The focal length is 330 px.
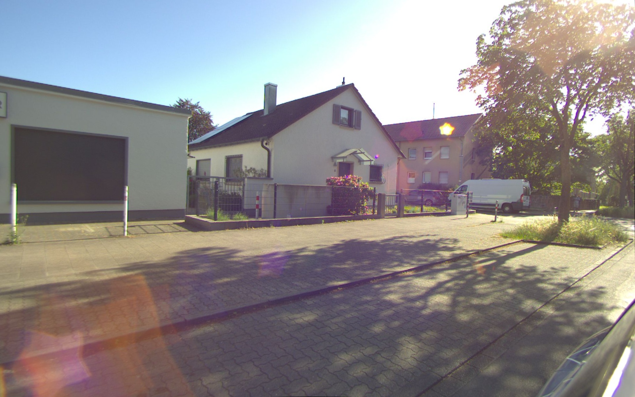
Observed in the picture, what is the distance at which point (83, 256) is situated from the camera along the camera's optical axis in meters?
5.55

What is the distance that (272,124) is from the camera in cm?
1483

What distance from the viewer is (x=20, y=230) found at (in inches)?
294

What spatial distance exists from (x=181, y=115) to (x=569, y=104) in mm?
14712

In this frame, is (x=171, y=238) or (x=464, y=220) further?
(x=464, y=220)

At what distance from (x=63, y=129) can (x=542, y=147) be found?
36.2m

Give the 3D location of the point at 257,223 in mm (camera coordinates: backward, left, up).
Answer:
(-9690, 1657, -808)

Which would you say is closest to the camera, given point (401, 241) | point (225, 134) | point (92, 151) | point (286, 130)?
point (401, 241)

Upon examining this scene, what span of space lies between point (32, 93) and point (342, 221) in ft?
31.4

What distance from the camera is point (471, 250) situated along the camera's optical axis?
302 inches

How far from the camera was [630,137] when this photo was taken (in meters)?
25.7

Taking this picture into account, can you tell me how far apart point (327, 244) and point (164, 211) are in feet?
20.1

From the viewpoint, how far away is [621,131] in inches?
1084

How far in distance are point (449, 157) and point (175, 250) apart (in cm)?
3504

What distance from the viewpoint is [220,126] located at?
21611 millimetres

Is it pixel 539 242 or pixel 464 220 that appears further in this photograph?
pixel 464 220

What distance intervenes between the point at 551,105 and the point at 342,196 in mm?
8265

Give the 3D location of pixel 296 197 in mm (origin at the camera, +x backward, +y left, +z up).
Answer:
(-11879, 592, -105)

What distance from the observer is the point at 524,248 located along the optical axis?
8.45 meters

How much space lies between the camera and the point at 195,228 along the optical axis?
891cm

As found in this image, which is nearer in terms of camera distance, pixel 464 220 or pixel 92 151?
pixel 92 151

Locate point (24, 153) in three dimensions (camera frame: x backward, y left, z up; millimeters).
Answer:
(-8489, 7457, 1029)

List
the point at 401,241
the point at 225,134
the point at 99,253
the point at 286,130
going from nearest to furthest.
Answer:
the point at 99,253 → the point at 401,241 → the point at 286,130 → the point at 225,134
